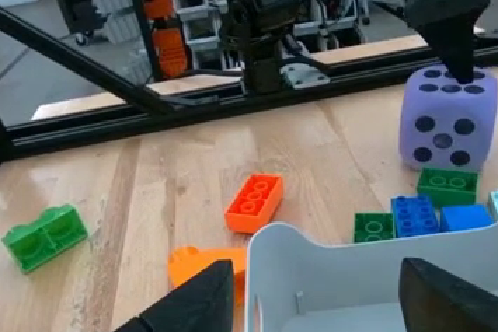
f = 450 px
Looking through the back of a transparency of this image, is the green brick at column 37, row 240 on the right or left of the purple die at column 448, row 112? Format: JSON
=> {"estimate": "right"}
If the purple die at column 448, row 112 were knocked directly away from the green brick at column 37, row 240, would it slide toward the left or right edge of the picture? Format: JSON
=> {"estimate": "right"}
